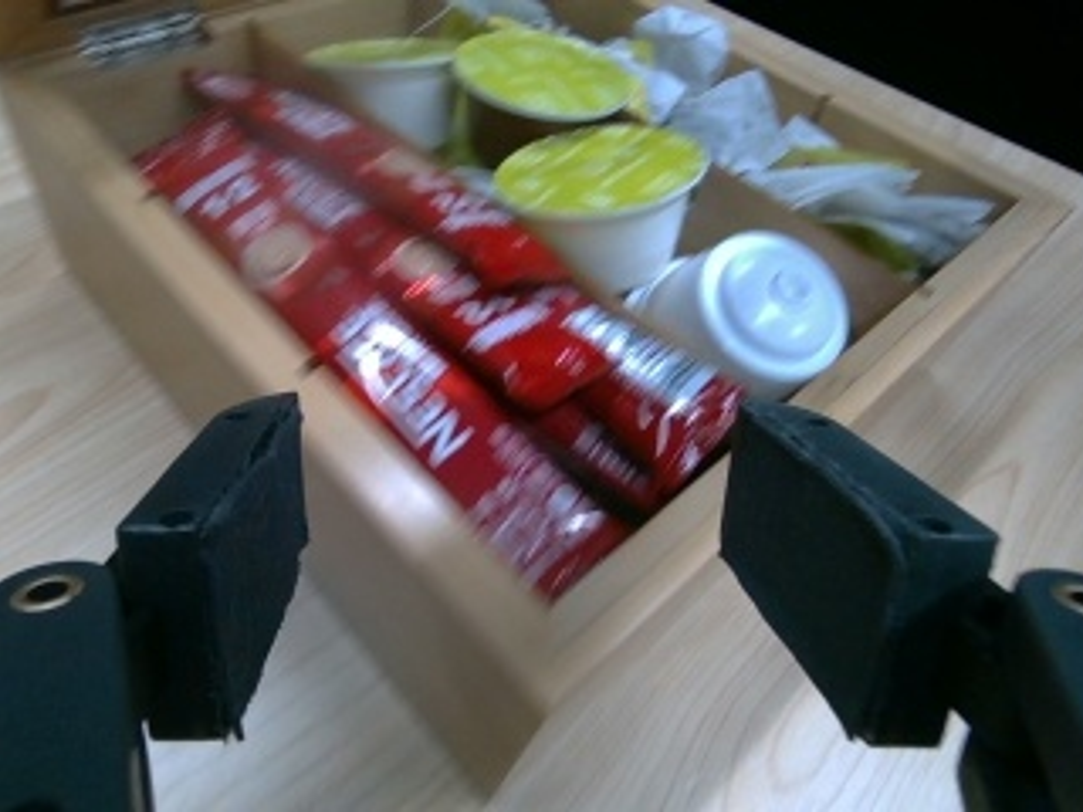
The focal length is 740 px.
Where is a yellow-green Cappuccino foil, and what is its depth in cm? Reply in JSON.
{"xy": [610, 167], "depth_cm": 18.3}
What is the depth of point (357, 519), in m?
0.14
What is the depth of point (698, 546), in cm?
13.5
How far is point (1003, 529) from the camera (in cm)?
23.2
